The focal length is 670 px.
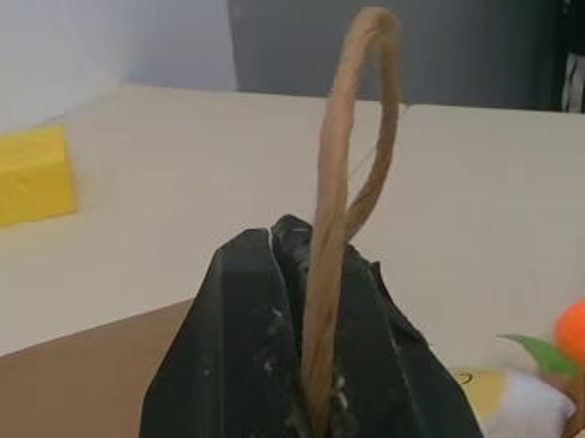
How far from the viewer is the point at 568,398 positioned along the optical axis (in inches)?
11.60

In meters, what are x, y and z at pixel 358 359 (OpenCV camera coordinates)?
(0.006, 0.013, 0.064)

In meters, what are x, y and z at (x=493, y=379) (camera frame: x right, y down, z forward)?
(0.079, 0.064, 0.274)

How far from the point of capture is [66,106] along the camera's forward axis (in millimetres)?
805

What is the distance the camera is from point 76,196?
1.917 ft

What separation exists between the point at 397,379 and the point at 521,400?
0.227m

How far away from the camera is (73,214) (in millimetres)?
552

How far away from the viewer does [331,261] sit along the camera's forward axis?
68 millimetres

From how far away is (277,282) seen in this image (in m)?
0.072

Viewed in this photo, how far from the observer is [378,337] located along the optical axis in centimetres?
6.6

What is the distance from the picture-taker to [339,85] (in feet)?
0.239

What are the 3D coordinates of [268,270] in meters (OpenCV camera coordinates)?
(-0.003, 0.006, 0.074)

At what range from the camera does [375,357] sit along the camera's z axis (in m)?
0.064
